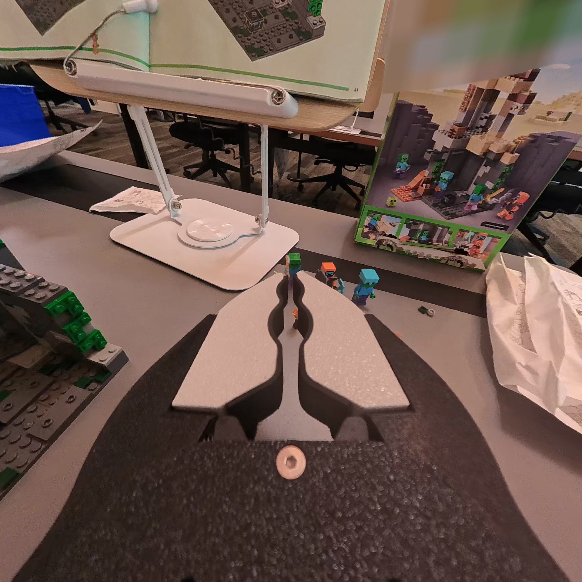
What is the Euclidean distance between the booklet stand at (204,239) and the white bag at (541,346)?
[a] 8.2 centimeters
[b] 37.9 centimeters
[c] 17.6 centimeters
b

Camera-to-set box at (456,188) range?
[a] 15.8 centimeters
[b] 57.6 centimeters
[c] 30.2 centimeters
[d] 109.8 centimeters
c

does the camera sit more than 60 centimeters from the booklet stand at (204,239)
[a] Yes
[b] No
b

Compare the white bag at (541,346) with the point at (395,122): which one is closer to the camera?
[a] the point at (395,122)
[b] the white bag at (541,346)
b

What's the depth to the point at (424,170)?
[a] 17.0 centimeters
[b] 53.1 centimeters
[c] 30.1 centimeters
c

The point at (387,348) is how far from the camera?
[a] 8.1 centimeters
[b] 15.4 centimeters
a

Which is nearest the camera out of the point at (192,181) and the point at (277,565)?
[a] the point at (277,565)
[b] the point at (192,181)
a

